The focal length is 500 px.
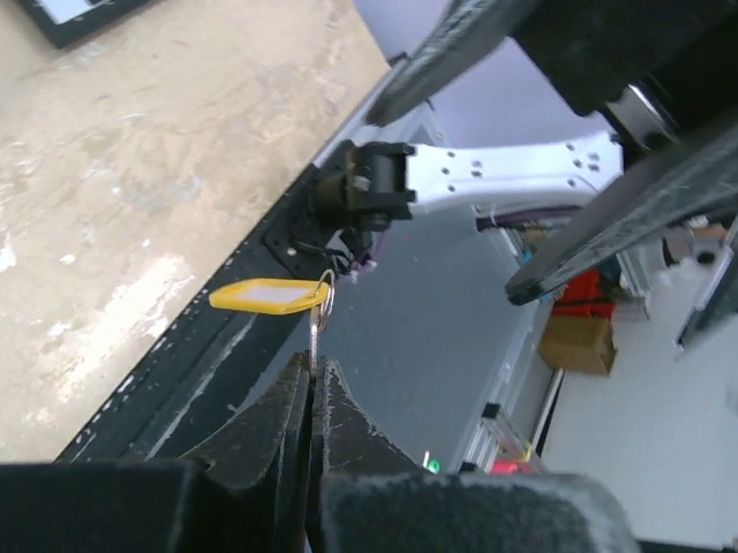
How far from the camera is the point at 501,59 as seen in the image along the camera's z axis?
2.297ft

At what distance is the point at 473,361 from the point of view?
83.3 centimetres

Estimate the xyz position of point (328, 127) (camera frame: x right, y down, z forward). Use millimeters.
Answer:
(-54, -194, 642)

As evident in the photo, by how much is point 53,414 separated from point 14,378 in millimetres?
43

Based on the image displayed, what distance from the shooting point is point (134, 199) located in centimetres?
45.5

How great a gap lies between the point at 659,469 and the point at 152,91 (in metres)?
2.568

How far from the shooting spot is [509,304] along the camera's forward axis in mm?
929

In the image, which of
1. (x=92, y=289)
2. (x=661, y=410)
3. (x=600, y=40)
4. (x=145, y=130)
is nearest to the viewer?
(x=600, y=40)

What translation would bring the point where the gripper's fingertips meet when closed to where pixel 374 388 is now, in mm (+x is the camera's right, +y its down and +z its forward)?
(22, 124, 513)

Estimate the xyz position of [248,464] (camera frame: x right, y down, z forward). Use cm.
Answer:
(-1.7, 2.7, 6.8)

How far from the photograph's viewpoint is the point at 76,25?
40.7cm

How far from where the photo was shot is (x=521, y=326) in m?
0.963

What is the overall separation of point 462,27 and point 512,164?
0.390 metres

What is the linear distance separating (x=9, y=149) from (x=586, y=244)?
443mm

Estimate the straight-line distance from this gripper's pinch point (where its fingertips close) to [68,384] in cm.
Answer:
35.7

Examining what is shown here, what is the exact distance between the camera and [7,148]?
1.253ft

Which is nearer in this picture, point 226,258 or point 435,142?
point 226,258

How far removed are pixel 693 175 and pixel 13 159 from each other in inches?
18.00

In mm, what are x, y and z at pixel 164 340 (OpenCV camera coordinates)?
(-197, 62, 465)

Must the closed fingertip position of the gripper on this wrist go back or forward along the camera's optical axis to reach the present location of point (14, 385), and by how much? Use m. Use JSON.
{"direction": "forward", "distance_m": 0.228}

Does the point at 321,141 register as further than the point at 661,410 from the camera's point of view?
No

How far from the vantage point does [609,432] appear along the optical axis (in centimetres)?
249.8

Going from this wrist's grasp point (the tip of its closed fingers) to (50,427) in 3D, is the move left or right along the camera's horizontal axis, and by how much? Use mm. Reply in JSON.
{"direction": "left", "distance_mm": 248}

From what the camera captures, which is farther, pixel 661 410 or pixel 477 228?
pixel 661 410

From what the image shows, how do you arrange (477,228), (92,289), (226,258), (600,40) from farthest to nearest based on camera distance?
(477,228)
(226,258)
(92,289)
(600,40)

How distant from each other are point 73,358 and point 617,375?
9.184 ft

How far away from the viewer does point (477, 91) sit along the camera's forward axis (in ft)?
2.460
